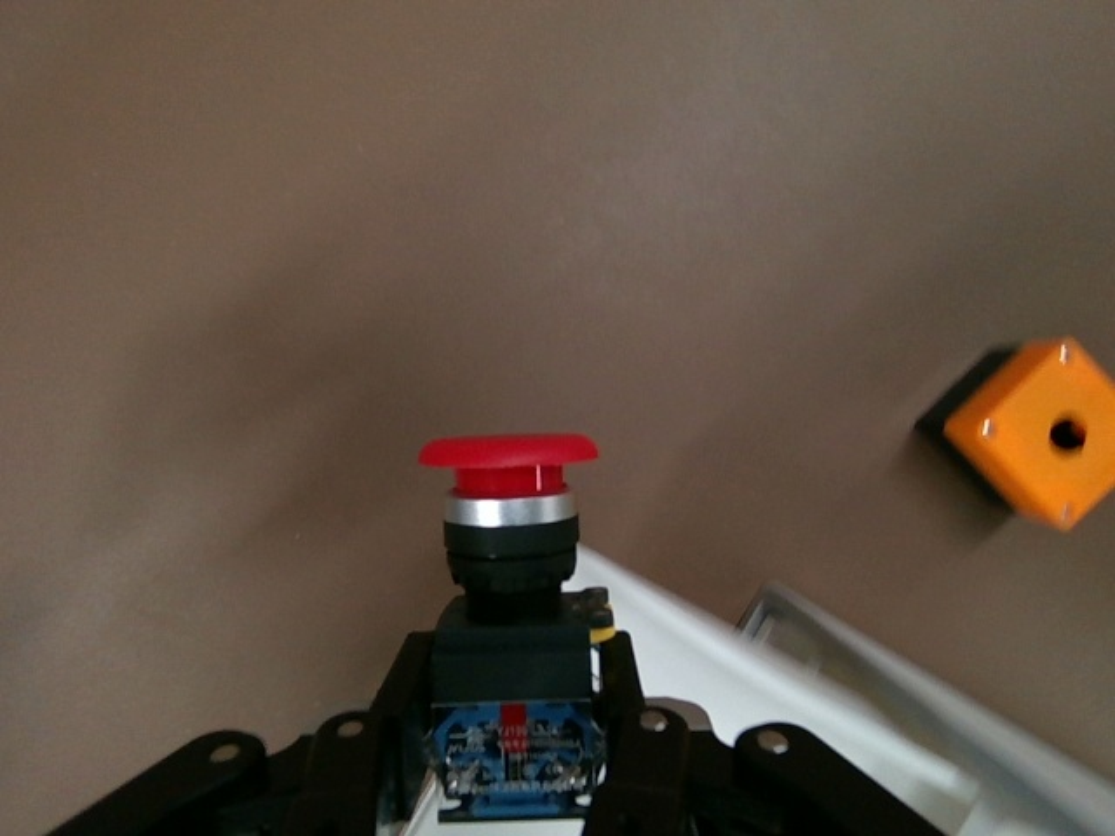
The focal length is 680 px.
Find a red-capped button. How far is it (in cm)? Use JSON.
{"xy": [497, 465], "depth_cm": 13.7}
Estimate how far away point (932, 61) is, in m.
0.411
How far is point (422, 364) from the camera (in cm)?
41.7
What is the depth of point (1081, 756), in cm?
44.4
